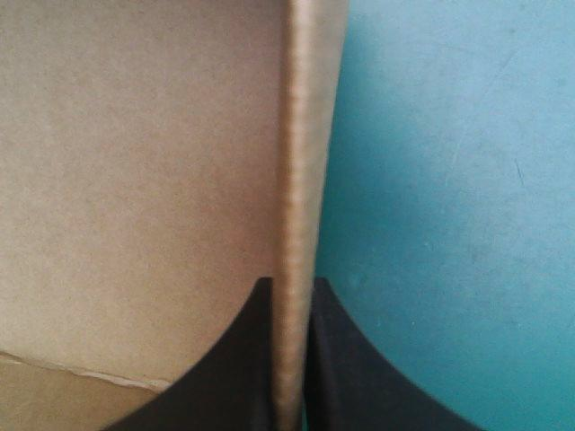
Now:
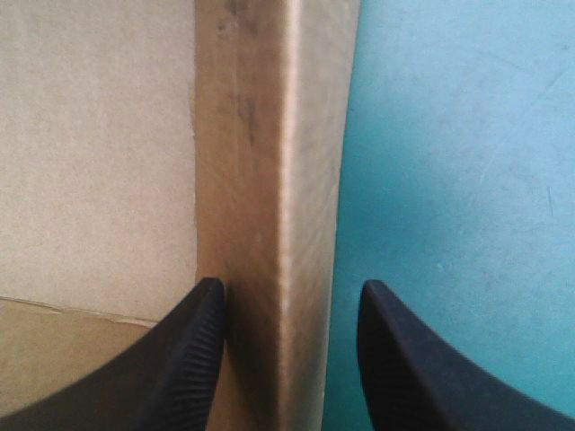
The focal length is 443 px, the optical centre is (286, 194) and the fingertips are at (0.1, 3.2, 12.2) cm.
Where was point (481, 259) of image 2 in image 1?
[463, 233]
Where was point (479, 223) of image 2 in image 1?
[457, 199]
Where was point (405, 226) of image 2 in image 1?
[391, 211]
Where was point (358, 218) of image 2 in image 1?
[348, 209]
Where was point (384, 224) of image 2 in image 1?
[372, 212]
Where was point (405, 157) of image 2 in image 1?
[383, 147]
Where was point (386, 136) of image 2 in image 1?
[365, 130]
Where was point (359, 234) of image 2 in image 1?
[351, 224]
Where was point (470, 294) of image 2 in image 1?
[458, 267]
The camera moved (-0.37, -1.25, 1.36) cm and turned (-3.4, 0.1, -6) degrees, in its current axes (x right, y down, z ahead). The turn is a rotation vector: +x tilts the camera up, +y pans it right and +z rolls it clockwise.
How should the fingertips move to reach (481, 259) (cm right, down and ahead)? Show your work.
Match in image 1: (463, 233)
Lens distortion: small
Corrected for the turn = (463, 233) rotated by (3.4, -0.1, 6) degrees = (458, 225)
Shift in y = 225 - 259 = -34 px
Pixels from centre = 225 - 194 = 31 px
Depth = (focal length * move down - pixels from centre * move ahead) / shift = (443 * (-1.25) - 31 * 1.36) / (-34) = (-553.75 - 42.16) / (-34) = -595.91 / (-34) = 17.5 cm
Right of the camera = (x - centre x) * depth / focal length = (481 - 286) * 17.5 / 443 = 7.7 cm
Down from the camera = (y - centre y) * depth / focal length = (259 - 194) * 17.5 / 443 = 2.6 cm
From the fingertips = (right, down, depth) - fingertips = (7.7, 2.6, 17.5) - (0.1, 3.2, 12.2) = (7.6, -0.6, 5.3) cm
Between the fingers? no
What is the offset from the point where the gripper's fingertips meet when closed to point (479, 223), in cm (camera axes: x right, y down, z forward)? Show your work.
Match in image 1: (457, 199)
Lens distortion: small
Corrected for the turn = (457, 199) rotated by (3.4, -0.1, 6) degrees = (456, 191)
Shift in y = 191 - 223 = -32 px
Pixels from centre = 191 - 194 = -3 px
Depth = (focal length * move down - pixels from centre * move ahead) / shift = (443 * (-1.25) - (-3) * 1.36) / (-32) = (-553.75 - (-4.08)) / (-32) = -549.67 / (-32) = 17.2 cm
Right of the camera = (x - centre x) * depth / focal length = (479 - 286) * 17.2 / 443 = 7.5 cm
Down from the camera = (y - centre y) * depth / focal length = (223 - 194) * 17.2 / 443 = 1.1 cm
From the fingertips = (right, down, depth) - fingertips = (7.5, 1.1, 17.2) - (0.1, 3.2, 12.2) = (7.4, -2.1, 5.0) cm
Between the fingers? no
